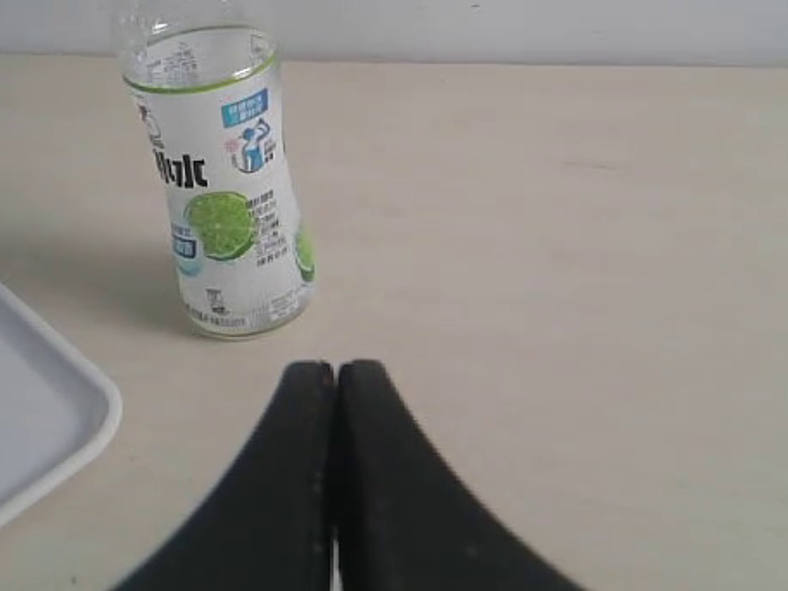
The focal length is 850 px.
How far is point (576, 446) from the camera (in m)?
0.36
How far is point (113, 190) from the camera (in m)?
0.57
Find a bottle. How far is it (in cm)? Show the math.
Pixel: (201, 69)
Opposite edges: (138, 109), (279, 71)
Apparent size = √((279 − 138)² + (109 − 71)²) = 146 px
Real size ≈ 6.4 cm
Depth = focal length × real size / apparent size = 850 × 6.4 / 146 = 37.3 cm
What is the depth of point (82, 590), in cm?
33.1
